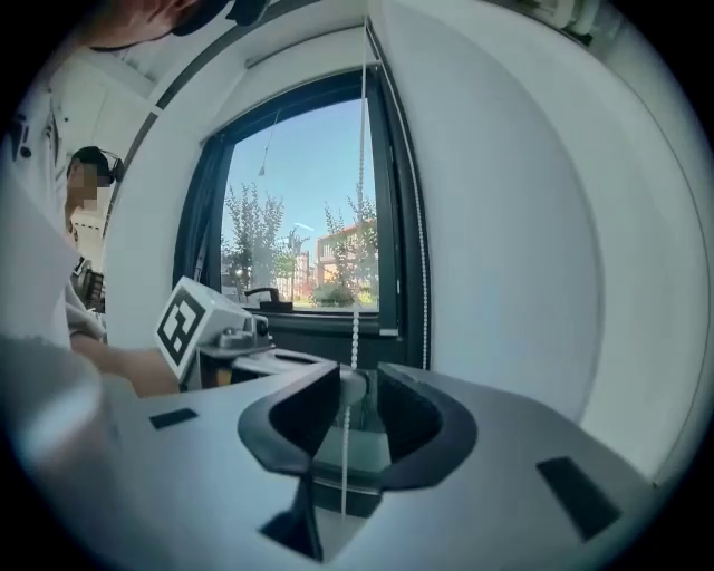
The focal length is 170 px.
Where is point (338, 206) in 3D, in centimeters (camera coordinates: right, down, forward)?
(-5.2, -19.9, 41.8)

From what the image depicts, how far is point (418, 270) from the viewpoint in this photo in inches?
9.57

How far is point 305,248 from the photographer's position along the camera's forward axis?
1.456 ft

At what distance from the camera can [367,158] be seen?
0.39 metres

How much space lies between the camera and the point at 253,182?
1.607 feet

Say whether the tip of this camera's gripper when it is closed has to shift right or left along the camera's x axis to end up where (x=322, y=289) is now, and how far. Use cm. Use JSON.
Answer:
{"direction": "left", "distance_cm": 8.5}

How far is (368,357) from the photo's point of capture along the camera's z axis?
0.982 feet

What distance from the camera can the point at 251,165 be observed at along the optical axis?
49.6 cm

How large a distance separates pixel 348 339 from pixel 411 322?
0.413 ft

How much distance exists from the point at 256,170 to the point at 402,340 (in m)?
0.71

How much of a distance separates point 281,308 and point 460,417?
46.9 cm

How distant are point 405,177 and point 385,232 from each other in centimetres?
10.2

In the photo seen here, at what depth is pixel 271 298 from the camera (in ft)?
1.49

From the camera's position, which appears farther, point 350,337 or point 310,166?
point 310,166

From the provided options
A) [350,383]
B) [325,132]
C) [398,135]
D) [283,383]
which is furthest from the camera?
[325,132]

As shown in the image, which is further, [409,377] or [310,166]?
[310,166]

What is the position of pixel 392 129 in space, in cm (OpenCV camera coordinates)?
(7.1, -32.4, 28.1)

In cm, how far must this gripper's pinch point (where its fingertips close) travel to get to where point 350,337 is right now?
20.5

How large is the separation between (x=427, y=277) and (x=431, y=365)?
0.436ft

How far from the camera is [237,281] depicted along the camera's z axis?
0.51m

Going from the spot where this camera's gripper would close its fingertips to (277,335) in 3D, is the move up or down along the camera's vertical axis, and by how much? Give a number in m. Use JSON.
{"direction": "down", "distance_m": 0.061}

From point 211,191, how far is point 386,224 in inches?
27.86

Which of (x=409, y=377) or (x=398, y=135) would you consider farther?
(x=398, y=135)

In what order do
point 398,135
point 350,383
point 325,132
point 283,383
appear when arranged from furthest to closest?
point 325,132 → point 398,135 → point 350,383 → point 283,383

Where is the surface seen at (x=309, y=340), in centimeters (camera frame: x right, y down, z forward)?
(-9.8, 11.7, 32.3)

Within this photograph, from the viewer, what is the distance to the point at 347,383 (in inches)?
4.35

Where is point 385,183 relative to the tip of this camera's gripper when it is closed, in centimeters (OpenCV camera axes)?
(5.9, -24.5, 19.1)
